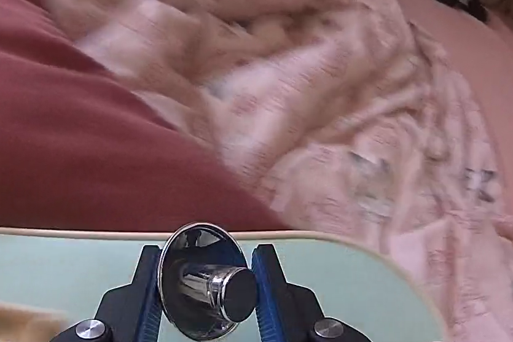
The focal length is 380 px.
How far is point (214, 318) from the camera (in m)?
0.095
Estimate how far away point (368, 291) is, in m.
0.141
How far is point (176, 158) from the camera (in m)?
0.212
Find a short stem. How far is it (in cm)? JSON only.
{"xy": [207, 285], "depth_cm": 9.8}
